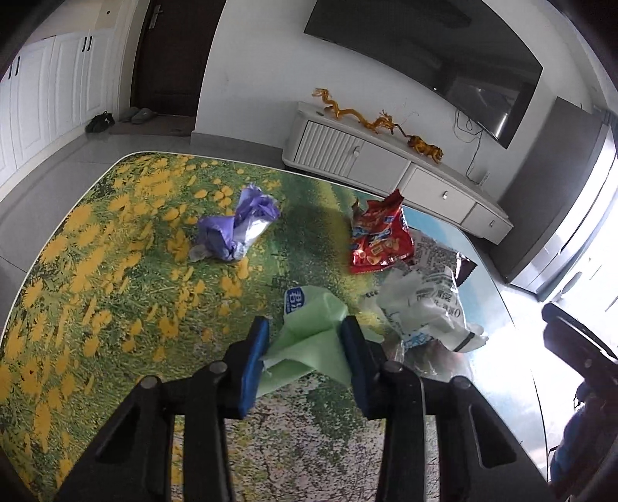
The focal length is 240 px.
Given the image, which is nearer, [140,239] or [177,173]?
[140,239]

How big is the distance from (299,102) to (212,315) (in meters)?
1.318

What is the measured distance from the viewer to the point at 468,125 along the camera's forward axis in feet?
3.756

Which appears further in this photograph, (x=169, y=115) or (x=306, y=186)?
(x=169, y=115)

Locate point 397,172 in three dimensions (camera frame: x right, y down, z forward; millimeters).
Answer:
(498, -479, 1163)

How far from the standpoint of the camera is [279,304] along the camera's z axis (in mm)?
167

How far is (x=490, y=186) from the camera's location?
58.34 inches

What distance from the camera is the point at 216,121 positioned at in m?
1.198

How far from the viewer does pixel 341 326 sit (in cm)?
11.3

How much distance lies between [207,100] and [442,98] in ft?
4.730

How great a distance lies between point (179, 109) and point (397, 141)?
1.773m

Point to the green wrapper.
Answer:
(309, 340)

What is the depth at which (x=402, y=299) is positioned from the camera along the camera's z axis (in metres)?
0.138

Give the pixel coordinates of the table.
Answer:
(96, 271)

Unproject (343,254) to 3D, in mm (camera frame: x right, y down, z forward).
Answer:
(36, -6, 226)

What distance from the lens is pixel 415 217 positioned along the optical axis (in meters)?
0.340

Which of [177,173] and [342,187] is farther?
[342,187]

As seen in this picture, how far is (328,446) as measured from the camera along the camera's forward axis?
0.107 meters

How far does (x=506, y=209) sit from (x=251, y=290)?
2298 millimetres
